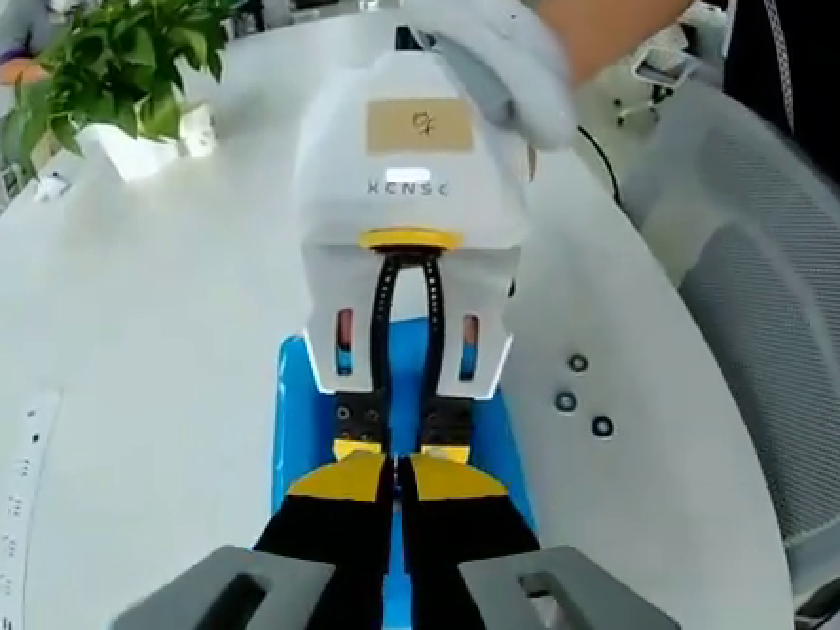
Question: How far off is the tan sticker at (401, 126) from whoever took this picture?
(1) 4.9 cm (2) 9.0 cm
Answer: (2)

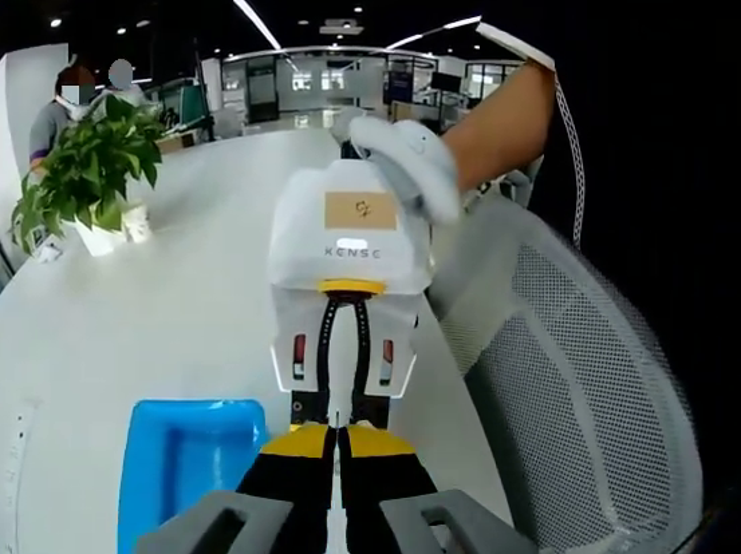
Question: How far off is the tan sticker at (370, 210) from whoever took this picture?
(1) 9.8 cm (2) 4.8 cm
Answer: (1)

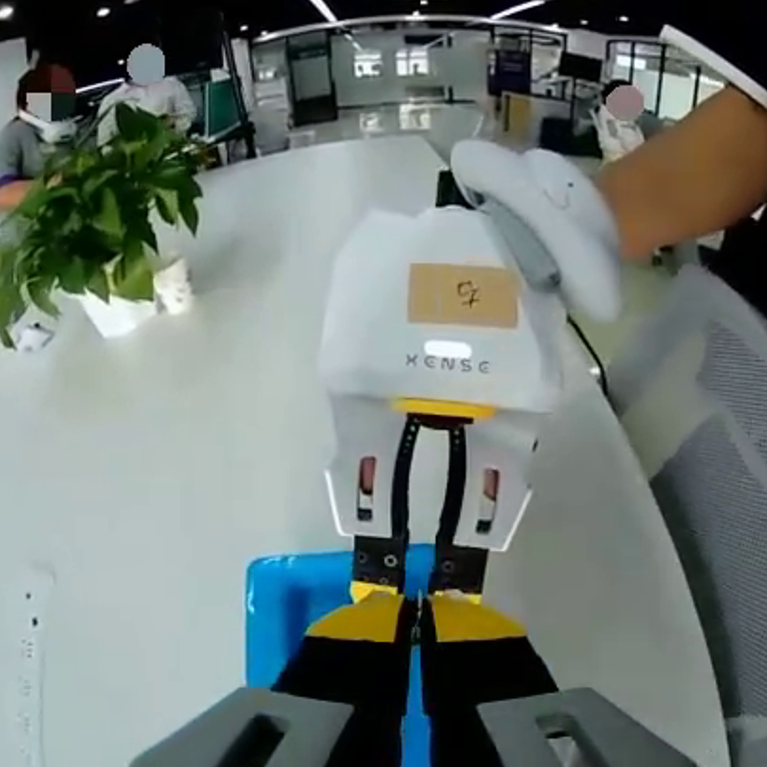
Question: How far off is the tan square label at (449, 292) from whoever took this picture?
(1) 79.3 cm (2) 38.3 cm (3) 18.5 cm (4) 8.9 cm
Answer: (4)

